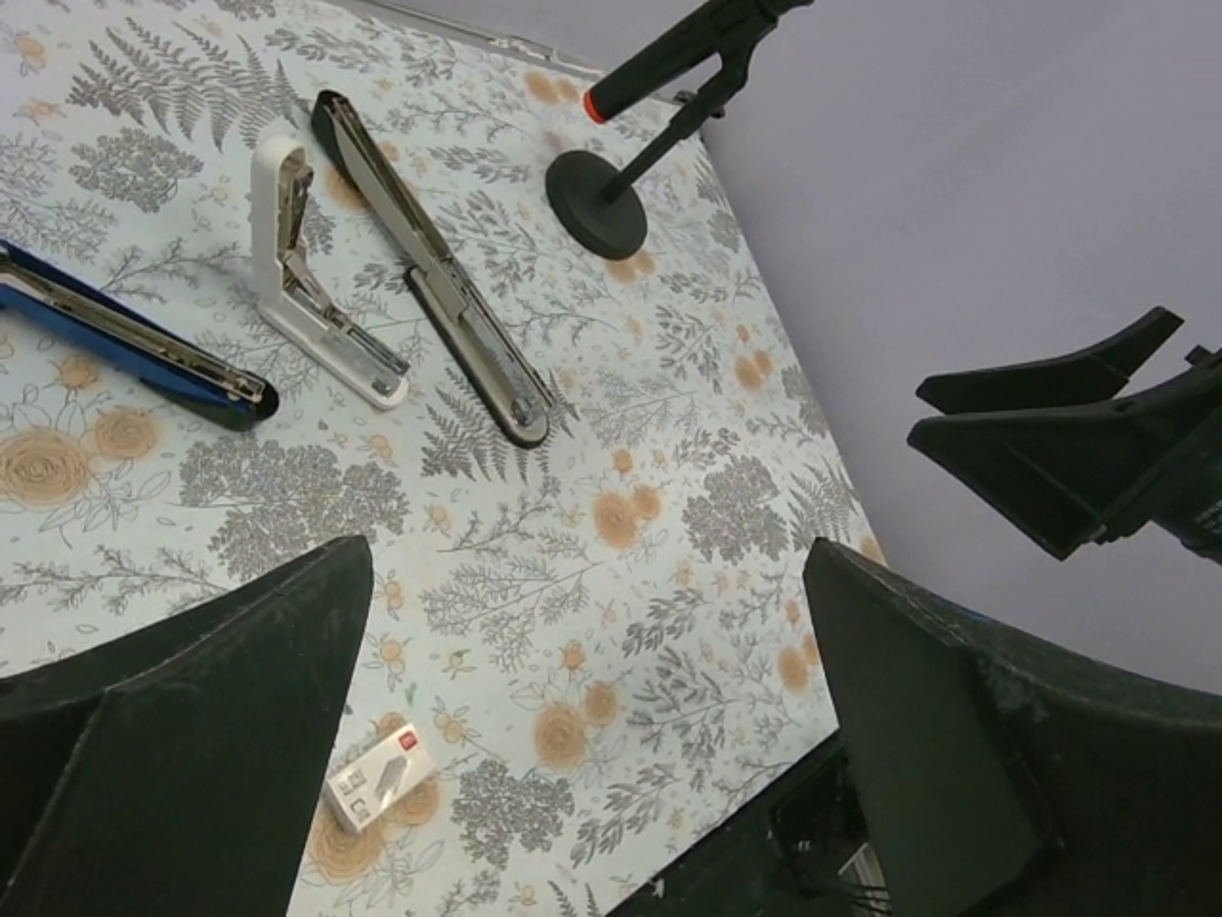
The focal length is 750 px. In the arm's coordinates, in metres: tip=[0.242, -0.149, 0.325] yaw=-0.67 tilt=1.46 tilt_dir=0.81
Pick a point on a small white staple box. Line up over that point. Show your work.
Small white staple box: pixel (392, 768)
Spot straight below the gripper: (190, 759)
Offset right in the picture ≈ 0.096 m
Offset up in the picture ≈ 0.005 m
Picture right, in the arm's axes = (cos(yaw), sin(yaw)) = (cos(-0.67), sin(-0.67)) = (0.784, -0.621)
Picture up, in the arm's axes = (-sin(yaw), cos(yaw)) = (0.621, 0.784)
Move = offset right × picture right + offset up × picture up = 0.096 × (0.784, -0.621) + 0.005 × (0.621, 0.784) = (0.078, -0.056) m
Goal = tip + move = (0.242, -0.149) + (0.078, -0.056) = (0.320, -0.205) m
Distance to move = √(0.078² + (-0.056)²) = 0.096 m
Lined up to begin with (within 0.02 m)? 0.096 ≥ 0.02, so no
